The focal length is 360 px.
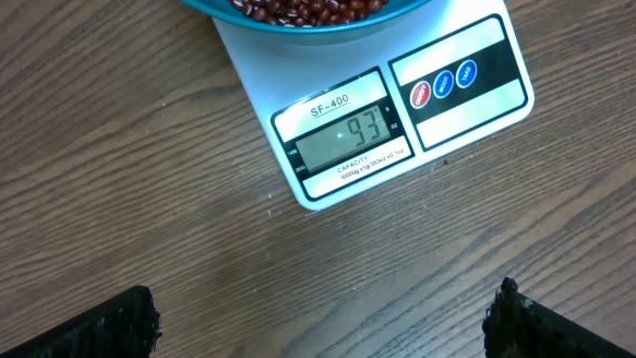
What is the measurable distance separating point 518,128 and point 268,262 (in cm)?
17.9

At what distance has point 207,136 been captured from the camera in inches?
8.86

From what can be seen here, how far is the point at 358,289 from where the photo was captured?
22.6cm

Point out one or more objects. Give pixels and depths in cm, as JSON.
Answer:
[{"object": "scale", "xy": [459, 106], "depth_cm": 20.2}]

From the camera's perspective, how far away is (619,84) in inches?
8.43

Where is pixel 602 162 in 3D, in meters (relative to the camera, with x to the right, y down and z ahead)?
(0.181, -0.011, 0.217)

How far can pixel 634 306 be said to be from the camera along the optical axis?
0.724 feet

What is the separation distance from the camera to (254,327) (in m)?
0.230

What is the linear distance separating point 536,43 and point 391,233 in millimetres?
149

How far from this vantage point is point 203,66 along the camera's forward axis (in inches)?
8.78

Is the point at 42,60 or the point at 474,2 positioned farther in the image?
the point at 42,60

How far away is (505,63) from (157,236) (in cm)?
23.5

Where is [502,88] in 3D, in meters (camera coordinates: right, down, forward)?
(0.107, -0.052, 0.201)

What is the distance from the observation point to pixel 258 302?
22.9 cm

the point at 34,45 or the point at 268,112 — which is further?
the point at 34,45

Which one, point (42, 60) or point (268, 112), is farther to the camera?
point (42, 60)

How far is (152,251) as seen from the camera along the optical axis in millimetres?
230

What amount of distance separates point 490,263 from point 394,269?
0.062 meters
